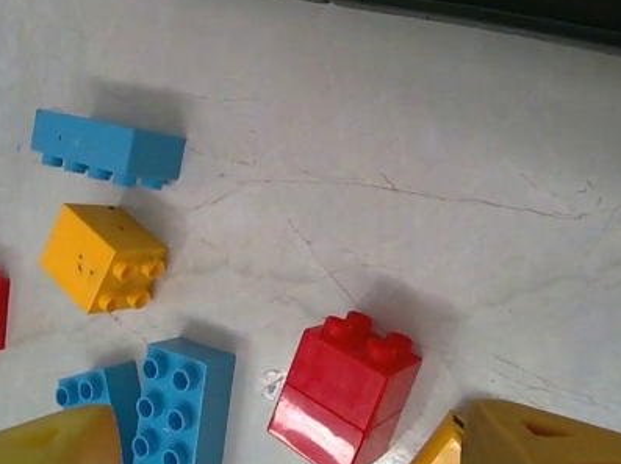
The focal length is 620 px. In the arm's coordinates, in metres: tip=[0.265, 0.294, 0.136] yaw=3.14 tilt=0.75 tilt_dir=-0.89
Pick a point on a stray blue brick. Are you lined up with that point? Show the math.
Stray blue brick: at (89, 147)
Going straight down, the gripper lands at: (483, 344)
Error right in the picture ≈ -0.148 m
Error up in the picture ≈ 0.076 m
Picture right, in the arm's axes = (cos(yaw), sin(yaw)) = (cos(3.14), sin(3.14)) = (-1.000, 0.002)
Picture up, in the arm's axes = (-sin(yaw), cos(yaw)) = (-0.002, -1.000)
Move = error right × picture right + error up × picture up = -0.148 × (-1.000, 0.002) + 0.076 × (-0.002, -1.000) = (0.148, -0.076) m
Goal = tip + move = (0.265, 0.294) + (0.148, -0.076) = (0.413, 0.218) m
Length of the move = √(0.148² + (-0.076)²) = 0.166 m
Lined up (within 0.02 m)? 0.166 ≥ 0.02, so no
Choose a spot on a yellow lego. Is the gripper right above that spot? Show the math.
Yellow lego: at (104, 258)
Going straight down, the gripper lands at: (483, 344)
Error right in the picture ≈ -0.141 m
Error up in the picture ≈ 0.030 m
Picture right, in the arm's axes = (cos(yaw), sin(yaw)) = (cos(3.14), sin(3.14)) = (-1.000, 0.002)
Picture up, in the arm's axes = (-sin(yaw), cos(yaw)) = (-0.002, -1.000)
Move = error right × picture right + error up × picture up = -0.141 × (-1.000, 0.002) + 0.030 × (-0.002, -1.000) = (0.141, -0.030) m
Goal = tip + move = (0.265, 0.294) + (0.141, -0.030) = (0.406, 0.264) m
Length of the move = √(0.141² + (-0.030)²) = 0.144 m
Lined up (within 0.02 m)? 0.144 ≥ 0.02, so no
